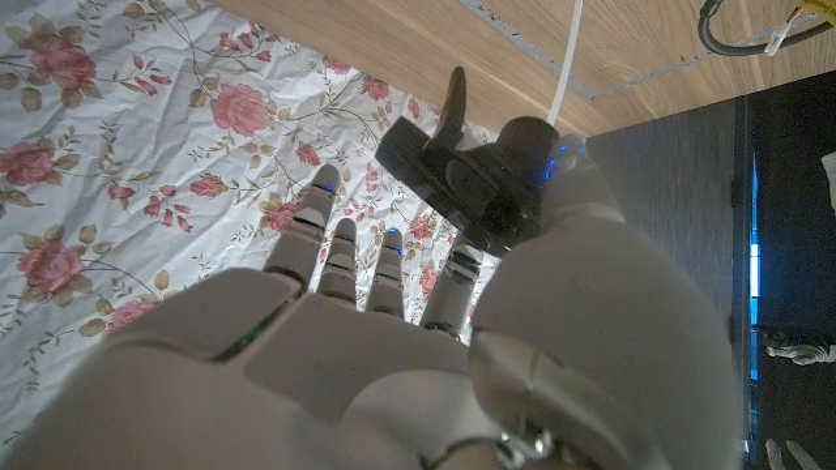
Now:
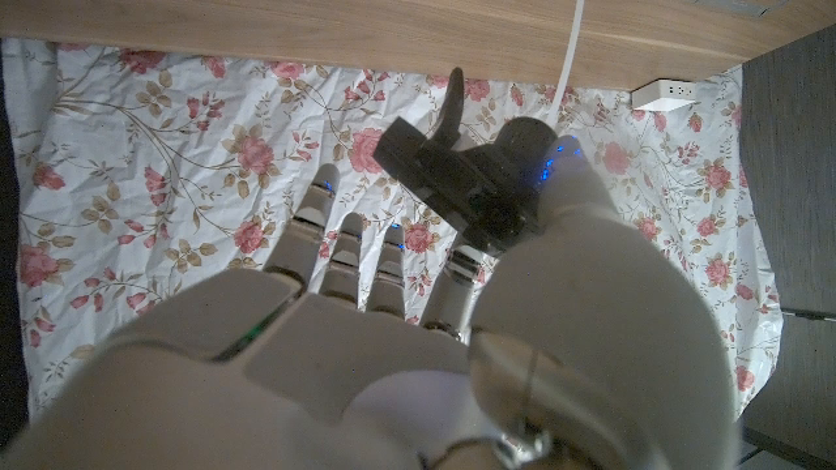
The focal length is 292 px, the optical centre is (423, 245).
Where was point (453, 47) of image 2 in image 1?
[355, 35]
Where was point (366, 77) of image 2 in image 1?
[251, 31]
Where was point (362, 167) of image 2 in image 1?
[228, 124]
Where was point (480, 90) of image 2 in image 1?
[379, 90]
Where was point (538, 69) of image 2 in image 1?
[433, 88]
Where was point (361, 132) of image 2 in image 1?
[233, 86]
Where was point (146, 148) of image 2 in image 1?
out of view
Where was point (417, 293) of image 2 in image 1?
hidden
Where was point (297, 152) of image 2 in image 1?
[135, 79]
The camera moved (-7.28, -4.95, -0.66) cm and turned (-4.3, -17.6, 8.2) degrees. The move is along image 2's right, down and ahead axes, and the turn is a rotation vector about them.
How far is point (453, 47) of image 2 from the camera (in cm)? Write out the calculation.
Match in image 1: (355, 35)
Lens distortion: small, but non-square pixels can throw off triangulation
Depth ≈ 50.8 cm
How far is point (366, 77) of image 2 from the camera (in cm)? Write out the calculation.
Match in image 1: (251, 31)
Lens distortion: small, but non-square pixels can throw off triangulation
Depth ≈ 54.9 cm
